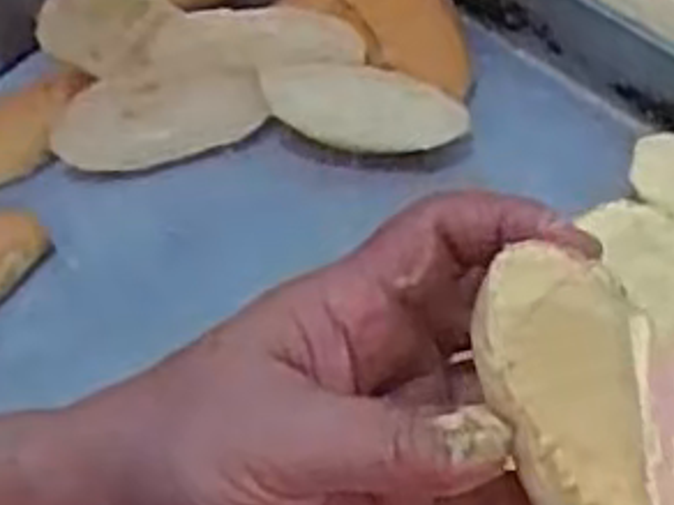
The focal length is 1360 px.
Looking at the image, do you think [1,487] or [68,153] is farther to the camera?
[68,153]

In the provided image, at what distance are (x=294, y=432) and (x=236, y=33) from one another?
1.037ft

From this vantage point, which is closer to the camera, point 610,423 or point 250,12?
point 610,423

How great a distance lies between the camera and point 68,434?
33.8cm

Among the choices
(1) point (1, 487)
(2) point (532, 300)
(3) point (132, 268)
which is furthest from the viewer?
(3) point (132, 268)

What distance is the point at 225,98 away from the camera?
593 mm

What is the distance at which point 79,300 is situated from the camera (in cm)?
56.7

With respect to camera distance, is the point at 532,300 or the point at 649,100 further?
the point at 649,100

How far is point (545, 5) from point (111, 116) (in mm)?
191

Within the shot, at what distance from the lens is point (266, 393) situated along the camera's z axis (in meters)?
0.320

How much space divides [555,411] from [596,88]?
0.320 m

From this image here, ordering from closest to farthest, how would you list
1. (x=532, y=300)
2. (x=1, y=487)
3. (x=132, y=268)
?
(x=532, y=300) < (x=1, y=487) < (x=132, y=268)

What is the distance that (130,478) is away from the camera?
32.3 centimetres

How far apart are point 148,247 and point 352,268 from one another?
0.854 feet

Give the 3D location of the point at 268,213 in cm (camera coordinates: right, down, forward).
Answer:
(-2.9, -1.7, 58.3)

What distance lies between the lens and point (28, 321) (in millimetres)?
558

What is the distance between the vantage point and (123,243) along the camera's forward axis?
0.581 meters

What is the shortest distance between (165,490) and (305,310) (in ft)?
0.176

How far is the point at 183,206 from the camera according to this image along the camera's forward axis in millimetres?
590

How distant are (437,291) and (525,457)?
0.048m

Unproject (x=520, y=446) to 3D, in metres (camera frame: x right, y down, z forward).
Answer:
(0.042, 0.044, 0.307)

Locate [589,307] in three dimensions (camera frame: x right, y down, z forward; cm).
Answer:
(5.7, 1.3, 30.4)

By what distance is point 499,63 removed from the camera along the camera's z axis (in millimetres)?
618
